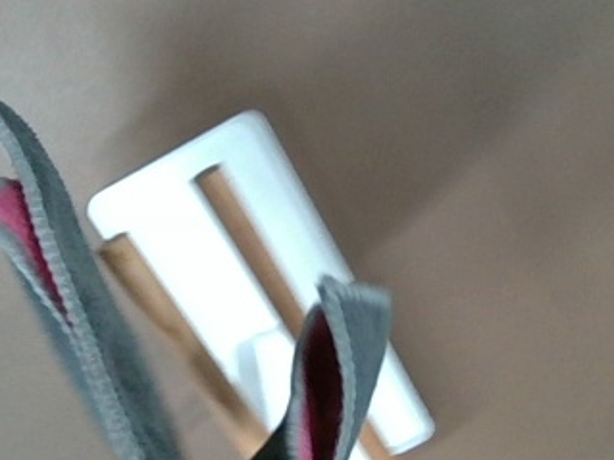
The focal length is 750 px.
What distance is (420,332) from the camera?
46.2 centimetres

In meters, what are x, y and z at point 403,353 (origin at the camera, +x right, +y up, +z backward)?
(0.061, -0.078, -0.465)

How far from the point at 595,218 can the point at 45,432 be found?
14.27 inches

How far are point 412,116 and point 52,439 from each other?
0.291 m

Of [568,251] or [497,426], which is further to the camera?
[497,426]

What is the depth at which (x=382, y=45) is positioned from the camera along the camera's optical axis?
40.9 cm

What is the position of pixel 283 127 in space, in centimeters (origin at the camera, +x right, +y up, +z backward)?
(-1.2, 5.5, -41.6)

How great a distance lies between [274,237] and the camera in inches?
16.86

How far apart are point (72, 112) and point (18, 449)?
210 mm

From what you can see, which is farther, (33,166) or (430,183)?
(430,183)

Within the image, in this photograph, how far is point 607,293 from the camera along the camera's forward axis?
468 millimetres

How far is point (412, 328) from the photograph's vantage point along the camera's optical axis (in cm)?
46.1

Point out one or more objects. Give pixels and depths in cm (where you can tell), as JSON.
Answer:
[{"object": "cloth", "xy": [101, 362], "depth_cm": 16.7}, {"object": "tray", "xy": [214, 226]}]

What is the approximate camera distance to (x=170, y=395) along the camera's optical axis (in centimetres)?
45.7

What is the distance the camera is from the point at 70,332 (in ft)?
0.557

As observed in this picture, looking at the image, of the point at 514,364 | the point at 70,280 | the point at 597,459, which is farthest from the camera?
the point at 597,459

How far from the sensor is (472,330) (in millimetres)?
466
